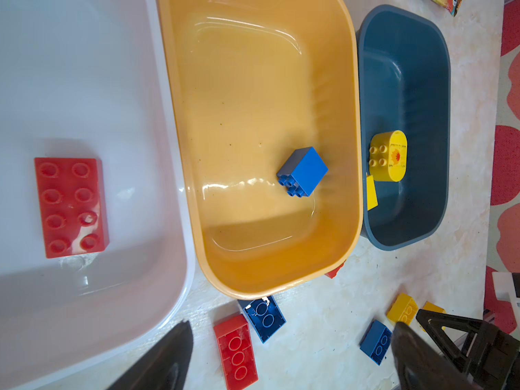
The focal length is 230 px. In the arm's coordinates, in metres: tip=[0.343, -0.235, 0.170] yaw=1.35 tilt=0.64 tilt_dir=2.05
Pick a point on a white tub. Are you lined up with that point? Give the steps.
White tub: at (69, 93)
Where the gripper would land if lowered straight down: (213, 247)
Gap right in the image ≈ -0.099 m
Gap up in the image ≈ 0.120 m
Image right, in the arm's axes = (cos(yaw), sin(yaw)) = (cos(1.35), sin(1.35)) = (0.219, 0.976)
Image up, in the arm's axes = (-sin(yaw), cos(yaw)) = (-0.976, 0.219)
Move = gap right × image right + gap up × image up = -0.099 × (0.219, 0.976) + 0.120 × (-0.976, 0.219) = (-0.139, -0.070) m
Target = tip + move = (0.343, -0.235) + (-0.139, -0.070) = (0.204, -0.305) m
Length of the move = √((-0.139)² + (-0.070)²) = 0.156 m
Lined up (within 0.02 m)? 0.156 ≥ 0.02, so no
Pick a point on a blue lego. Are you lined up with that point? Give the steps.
Blue lego: at (304, 169)
Where the gripper would land if lowered straight down: (213, 247)
Gap right in the image ≈ 0.085 m
Gap up in the image ≈ 0.071 m
Image right, in the arm's axes = (cos(yaw), sin(yaw)) = (cos(1.35), sin(1.35)) = (0.219, 0.976)
Image up, in the arm's axes = (-sin(yaw), cos(yaw)) = (-0.976, 0.219)
Move = gap right × image right + gap up × image up = 0.085 × (0.219, 0.976) + 0.071 × (-0.976, 0.219) = (-0.051, 0.099) m
Target = tip + move = (0.343, -0.235) + (-0.051, 0.099) = (0.292, -0.136) m
Length of the move = √((-0.051)² + 0.099²) = 0.111 m
Lined up (within 0.02 m)? 0.111 ≥ 0.02, so no
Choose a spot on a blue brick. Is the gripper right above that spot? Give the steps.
Blue brick: at (375, 344)
Where the gripper would land if lowered straight down: (213, 247)
Gap right in the image ≈ 0.222 m
Gap up in the image ≈ -0.163 m
Image right, in the arm's axes = (cos(yaw), sin(yaw)) = (cos(1.35), sin(1.35)) = (0.219, 0.976)
Image up, in the arm's axes = (-sin(yaw), cos(yaw)) = (-0.976, 0.219)
Move = gap right × image right + gap up × image up = 0.222 × (0.219, 0.976) + (-0.163) × (-0.976, 0.219) = (0.208, 0.181) m
Target = tip + move = (0.343, -0.235) + (0.208, 0.181) = (0.551, -0.054) m
Length of the move = √(0.208² + 0.181²) = 0.276 m
Lined up (within 0.02 m)? 0.276 ≥ 0.02, so no
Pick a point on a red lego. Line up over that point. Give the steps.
Red lego: at (69, 179)
Where the gripper would land if lowered straight down: (213, 247)
Gap right in the image ≈ -0.097 m
Gap up in the image ≈ 0.062 m
Image right, in the arm's axes = (cos(yaw), sin(yaw)) = (cos(1.35), sin(1.35)) = (0.219, 0.976)
Image up, in the arm's axes = (-sin(yaw), cos(yaw)) = (-0.976, 0.219)
Move = gap right × image right + gap up × image up = -0.097 × (0.219, 0.976) + 0.062 × (-0.976, 0.219) = (-0.082, -0.081) m
Target = tip + move = (0.343, -0.235) + (-0.082, -0.081) = (0.261, -0.316) m
Length of the move = √((-0.082)² + (-0.081)²) = 0.115 m
Lined up before moving (within 0.02 m)? 0.115 ≥ 0.02, so no
